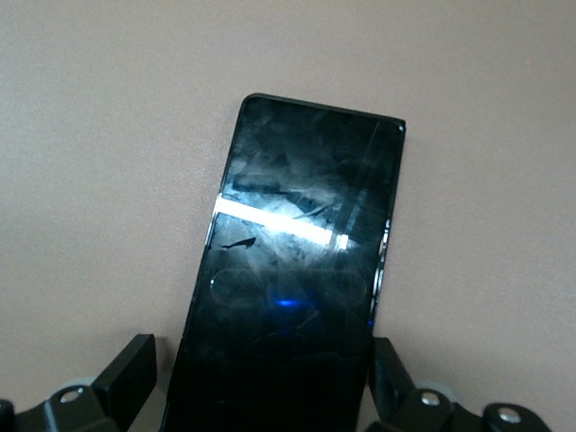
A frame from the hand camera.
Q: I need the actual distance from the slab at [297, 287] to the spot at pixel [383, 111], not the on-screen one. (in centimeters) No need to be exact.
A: 9 centimeters
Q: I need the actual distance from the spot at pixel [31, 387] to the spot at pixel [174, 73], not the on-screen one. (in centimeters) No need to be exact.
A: 15 centimeters
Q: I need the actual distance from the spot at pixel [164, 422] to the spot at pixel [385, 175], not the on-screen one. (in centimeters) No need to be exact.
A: 13 centimeters
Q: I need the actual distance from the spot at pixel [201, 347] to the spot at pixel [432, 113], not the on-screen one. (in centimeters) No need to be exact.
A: 14 centimeters
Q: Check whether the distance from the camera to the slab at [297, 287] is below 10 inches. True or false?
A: True
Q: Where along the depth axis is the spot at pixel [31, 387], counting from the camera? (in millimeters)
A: 151 millimeters
